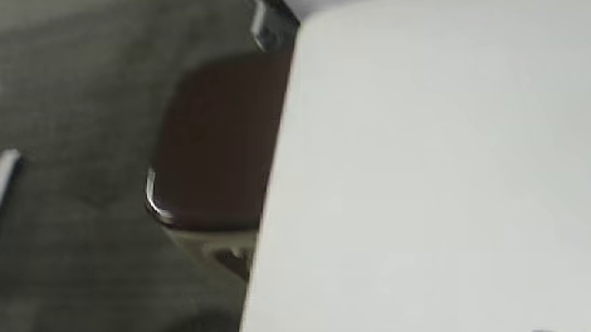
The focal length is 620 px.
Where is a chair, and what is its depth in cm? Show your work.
Location: (211, 157)
Opposite edges: (193, 247), (232, 57)
Apparent span = √((232 − 193)² + (247 − 57)²) = 194 px
Real span ≈ 29.1 cm
Distance from the camera = focal length × real span ÷ apparent span = 620 × 29.1 ÷ 194 = 93.0 cm
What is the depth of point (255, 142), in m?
0.85
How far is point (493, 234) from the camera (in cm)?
40.7
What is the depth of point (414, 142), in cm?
46.4
